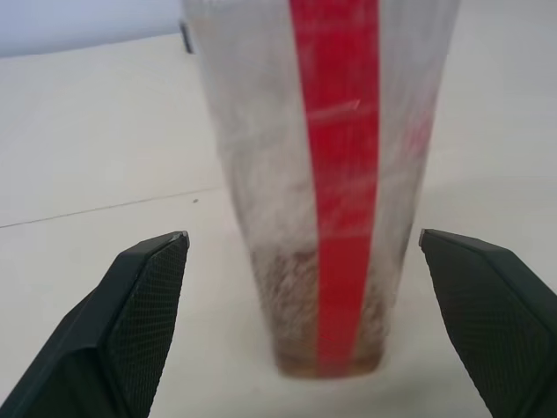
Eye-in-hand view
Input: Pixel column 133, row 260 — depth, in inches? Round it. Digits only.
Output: 3
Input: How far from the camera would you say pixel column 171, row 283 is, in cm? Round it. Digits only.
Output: 9
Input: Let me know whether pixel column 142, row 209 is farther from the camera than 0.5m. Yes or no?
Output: no
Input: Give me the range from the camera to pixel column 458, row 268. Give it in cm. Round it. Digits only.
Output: 8
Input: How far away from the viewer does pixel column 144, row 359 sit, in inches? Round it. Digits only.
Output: 3
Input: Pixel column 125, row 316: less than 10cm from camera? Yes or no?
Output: yes
